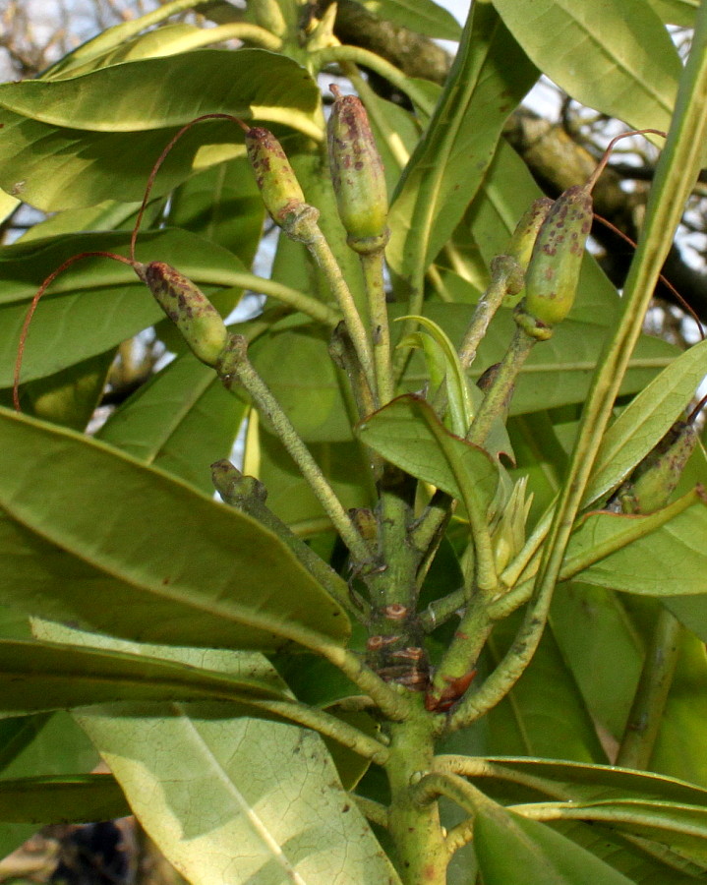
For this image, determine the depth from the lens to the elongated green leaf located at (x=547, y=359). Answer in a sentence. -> I'd say 24.1 centimetres.
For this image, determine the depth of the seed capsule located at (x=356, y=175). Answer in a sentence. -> I'd say 17.7 centimetres.
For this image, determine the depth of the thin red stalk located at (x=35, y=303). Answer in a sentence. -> I'd say 20.2 centimetres.
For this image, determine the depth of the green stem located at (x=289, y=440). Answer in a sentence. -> I'd say 18.0 centimetres.
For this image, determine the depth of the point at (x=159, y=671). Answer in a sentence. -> I'd say 16.4 centimetres.
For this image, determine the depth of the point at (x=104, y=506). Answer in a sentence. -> I'd say 15.1 centimetres.
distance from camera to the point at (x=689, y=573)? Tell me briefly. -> About 16.7 centimetres from the camera.
